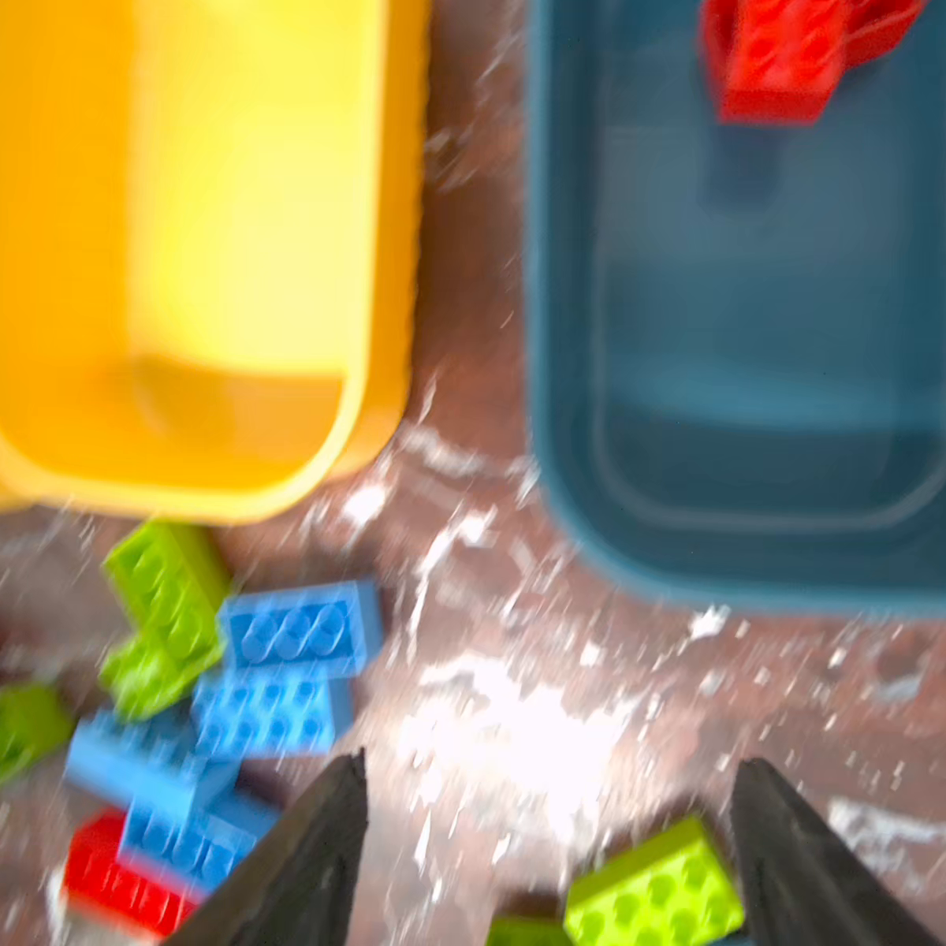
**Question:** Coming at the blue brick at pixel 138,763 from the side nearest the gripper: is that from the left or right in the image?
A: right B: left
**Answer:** A

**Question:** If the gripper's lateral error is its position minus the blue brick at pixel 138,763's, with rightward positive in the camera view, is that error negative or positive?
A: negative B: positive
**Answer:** B

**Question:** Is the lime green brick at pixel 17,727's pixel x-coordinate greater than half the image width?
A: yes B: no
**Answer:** B

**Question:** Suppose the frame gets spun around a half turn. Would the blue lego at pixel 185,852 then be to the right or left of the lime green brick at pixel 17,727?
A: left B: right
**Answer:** A

